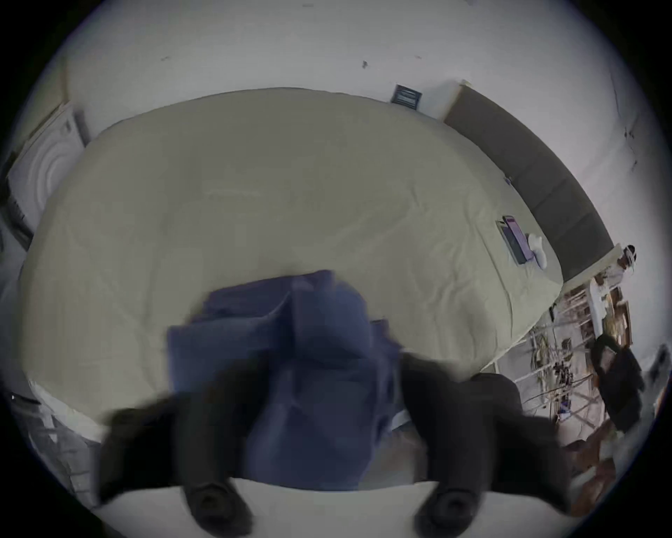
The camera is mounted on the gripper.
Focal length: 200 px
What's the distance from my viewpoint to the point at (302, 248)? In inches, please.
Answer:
9.8
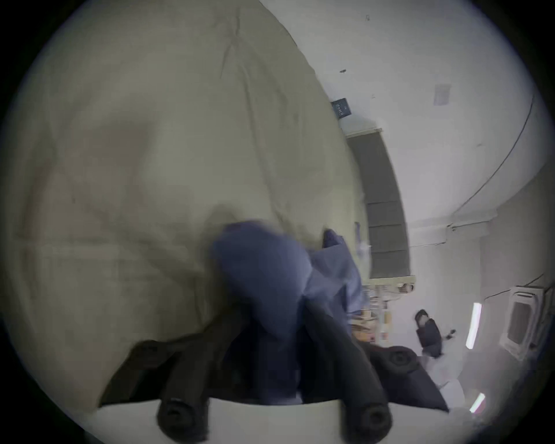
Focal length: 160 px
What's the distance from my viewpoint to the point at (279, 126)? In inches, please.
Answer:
6.8
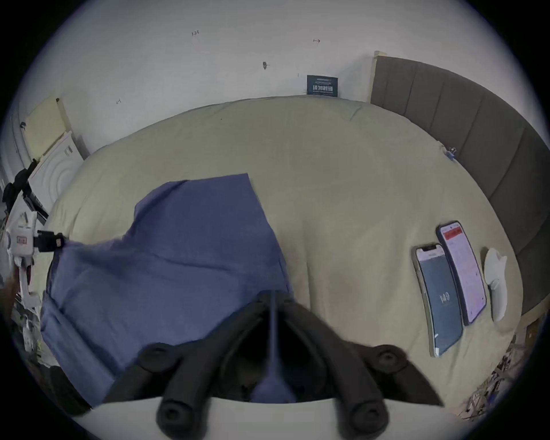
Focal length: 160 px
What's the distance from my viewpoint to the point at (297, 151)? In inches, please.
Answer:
11.1
